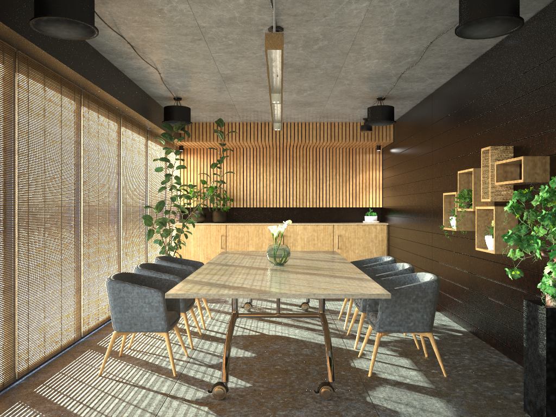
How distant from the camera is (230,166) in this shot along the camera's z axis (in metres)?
11.8

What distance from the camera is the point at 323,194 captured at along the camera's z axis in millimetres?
11623

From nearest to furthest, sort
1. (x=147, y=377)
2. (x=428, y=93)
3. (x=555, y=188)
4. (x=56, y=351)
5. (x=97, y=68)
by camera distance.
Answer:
(x=555, y=188) < (x=147, y=377) < (x=56, y=351) < (x=97, y=68) < (x=428, y=93)

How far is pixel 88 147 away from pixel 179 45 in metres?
1.76

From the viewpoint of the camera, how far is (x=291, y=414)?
3.78 meters

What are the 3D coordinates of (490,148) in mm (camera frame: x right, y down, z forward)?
(2248, -634, 5092)

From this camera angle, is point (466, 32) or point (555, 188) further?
point (555, 188)

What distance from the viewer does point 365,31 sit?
201 inches

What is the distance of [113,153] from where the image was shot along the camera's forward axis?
698 cm

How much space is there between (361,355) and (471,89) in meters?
3.64

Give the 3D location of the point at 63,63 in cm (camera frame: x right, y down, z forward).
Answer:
(-216, -146, 485)

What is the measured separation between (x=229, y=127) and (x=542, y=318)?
8.00m

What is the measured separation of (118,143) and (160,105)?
5.94 feet

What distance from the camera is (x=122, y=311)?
4.64 metres

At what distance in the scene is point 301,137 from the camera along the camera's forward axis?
1081 centimetres

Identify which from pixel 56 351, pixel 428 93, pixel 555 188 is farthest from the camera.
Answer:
pixel 428 93

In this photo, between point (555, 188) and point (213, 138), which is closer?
point (555, 188)

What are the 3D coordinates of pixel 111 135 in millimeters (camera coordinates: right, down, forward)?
(-2388, -1044, 6886)

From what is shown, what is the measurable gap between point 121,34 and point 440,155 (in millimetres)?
4864

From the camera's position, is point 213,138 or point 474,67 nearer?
point 474,67

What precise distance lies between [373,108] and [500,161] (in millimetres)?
3472

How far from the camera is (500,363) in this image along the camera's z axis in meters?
5.01

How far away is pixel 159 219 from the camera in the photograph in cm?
847
